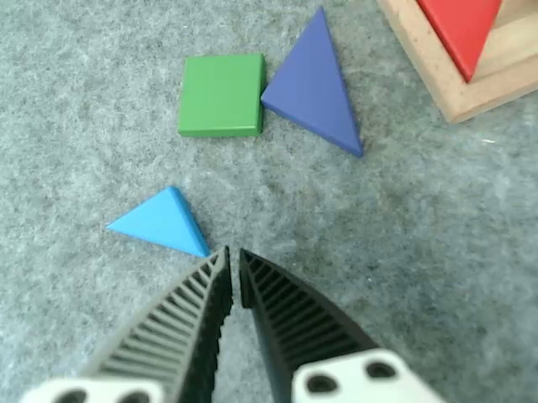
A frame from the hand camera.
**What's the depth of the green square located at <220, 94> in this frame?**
16.1 centimeters

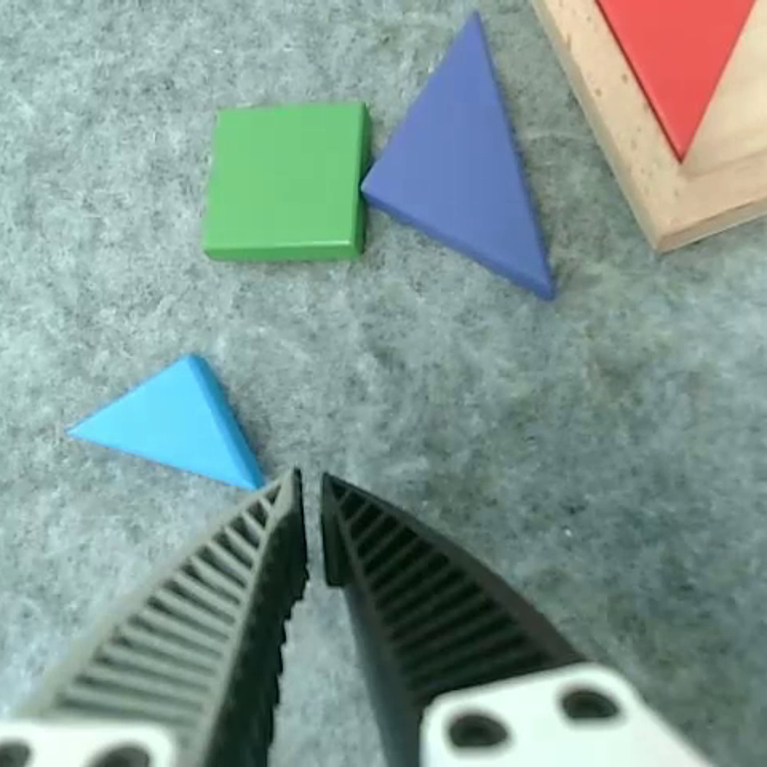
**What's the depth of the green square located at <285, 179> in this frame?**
17.1 centimeters

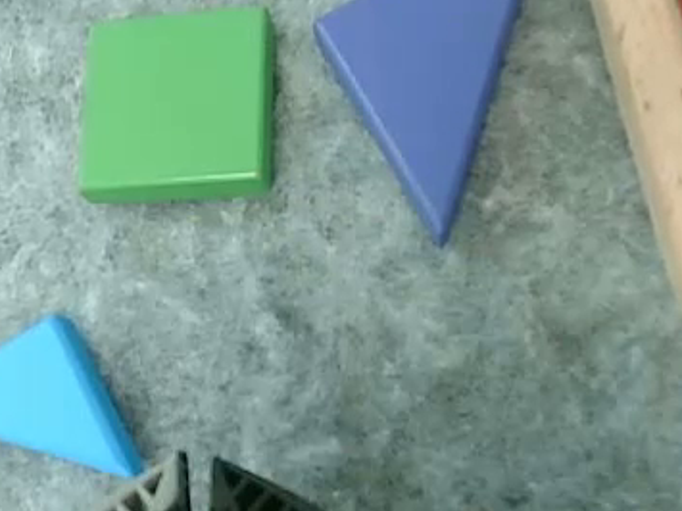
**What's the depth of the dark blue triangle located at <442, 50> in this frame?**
15.9 centimeters

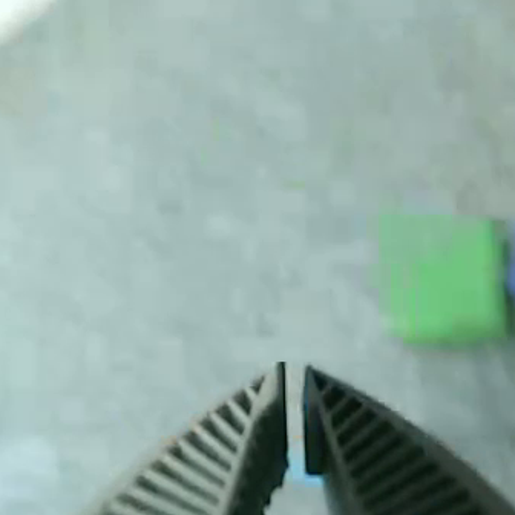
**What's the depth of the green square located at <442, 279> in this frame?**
21.0 centimeters

